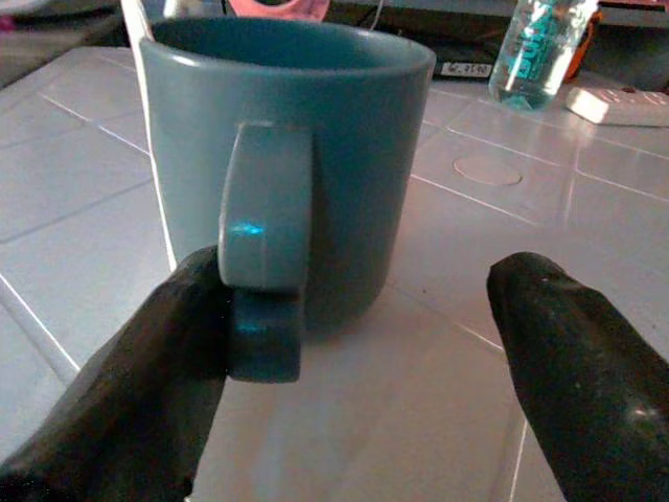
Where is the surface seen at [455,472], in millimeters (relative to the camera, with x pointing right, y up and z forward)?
(32, -60, 111)

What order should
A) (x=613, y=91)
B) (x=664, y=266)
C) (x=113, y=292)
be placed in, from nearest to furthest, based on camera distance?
(x=113, y=292), (x=664, y=266), (x=613, y=91)

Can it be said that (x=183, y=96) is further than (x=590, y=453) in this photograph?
Yes

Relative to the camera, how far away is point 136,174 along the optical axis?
0.240 metres

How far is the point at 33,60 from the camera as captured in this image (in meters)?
0.405

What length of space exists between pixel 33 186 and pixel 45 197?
0.015m

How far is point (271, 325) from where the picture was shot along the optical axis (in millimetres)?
79

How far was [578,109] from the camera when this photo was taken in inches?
17.22

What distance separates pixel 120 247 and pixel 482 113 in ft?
1.150

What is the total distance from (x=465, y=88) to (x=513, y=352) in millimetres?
451

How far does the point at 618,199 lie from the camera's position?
0.923ft

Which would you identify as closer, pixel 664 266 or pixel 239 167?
pixel 239 167

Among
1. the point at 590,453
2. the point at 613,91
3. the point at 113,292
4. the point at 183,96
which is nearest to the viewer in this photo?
the point at 590,453

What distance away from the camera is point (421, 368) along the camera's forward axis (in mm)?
140

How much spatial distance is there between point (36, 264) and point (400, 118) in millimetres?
156

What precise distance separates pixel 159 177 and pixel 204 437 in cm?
7.3

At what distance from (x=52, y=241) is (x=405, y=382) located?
0.161 metres

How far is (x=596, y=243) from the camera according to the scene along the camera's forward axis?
0.756 ft

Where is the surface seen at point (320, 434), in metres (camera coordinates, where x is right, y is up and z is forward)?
(-0.004, -0.052, 0.116)

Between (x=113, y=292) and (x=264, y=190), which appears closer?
(x=264, y=190)

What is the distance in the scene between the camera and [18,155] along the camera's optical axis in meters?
0.248

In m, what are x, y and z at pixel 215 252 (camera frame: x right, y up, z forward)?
(-0.024, -0.001, 0.084)

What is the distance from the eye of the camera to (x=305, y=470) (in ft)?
0.351
